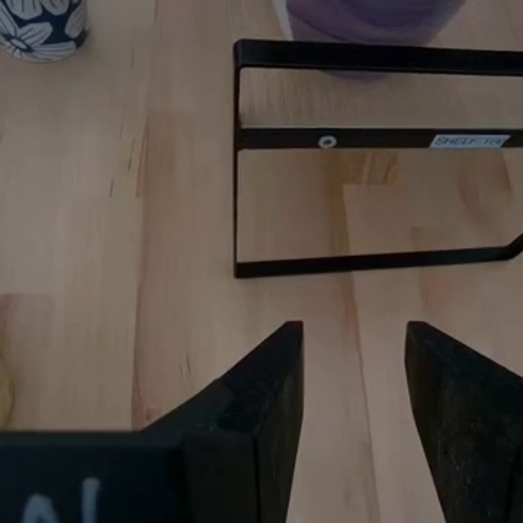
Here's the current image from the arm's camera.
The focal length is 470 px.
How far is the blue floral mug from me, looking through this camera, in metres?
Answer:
~0.311 metres.
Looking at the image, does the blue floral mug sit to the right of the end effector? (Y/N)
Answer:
N.
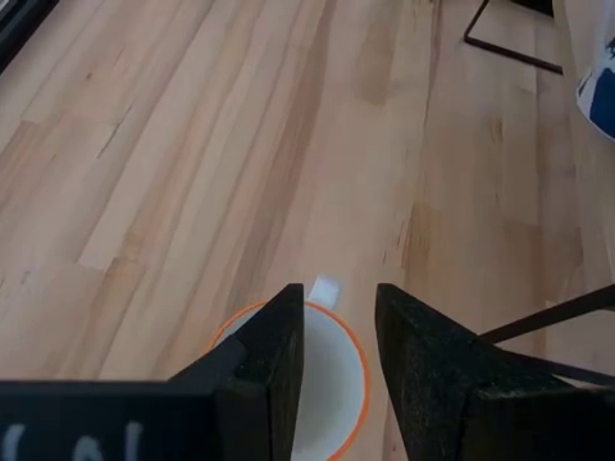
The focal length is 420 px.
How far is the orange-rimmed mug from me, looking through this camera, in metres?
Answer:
~0.213 metres.
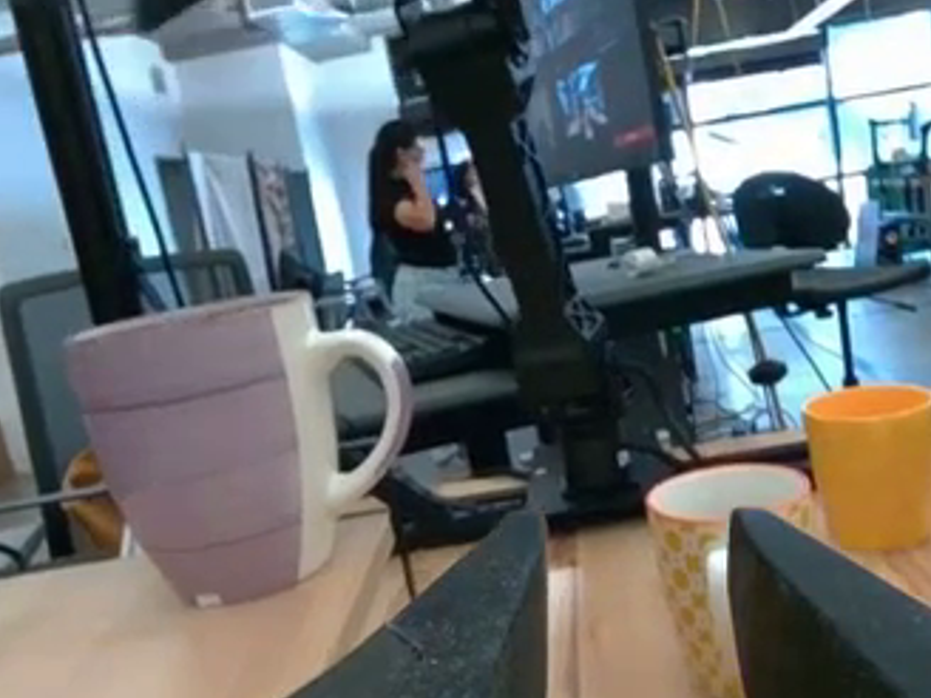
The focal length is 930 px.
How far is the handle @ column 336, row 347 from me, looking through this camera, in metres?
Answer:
~0.334 metres.
